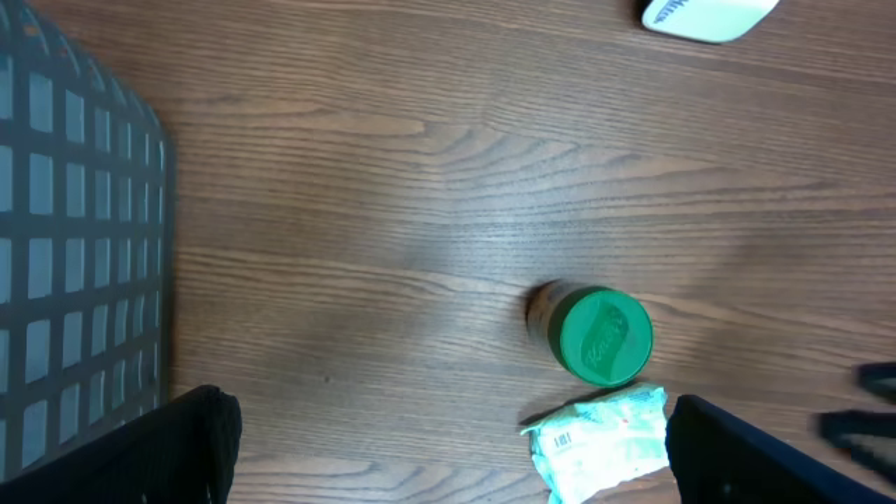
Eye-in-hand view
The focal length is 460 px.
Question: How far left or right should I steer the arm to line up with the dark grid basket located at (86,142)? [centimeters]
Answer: 18.3 cm to the left.

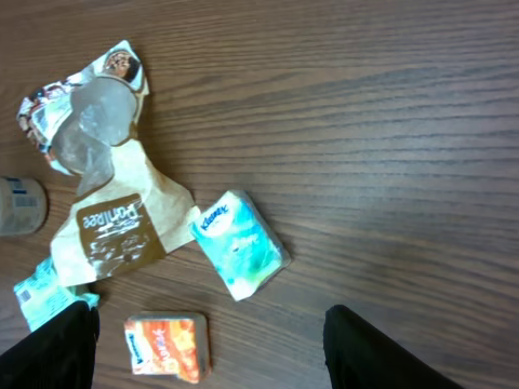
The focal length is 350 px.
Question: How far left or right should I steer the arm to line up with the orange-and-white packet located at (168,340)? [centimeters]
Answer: 4.4 cm to the left.

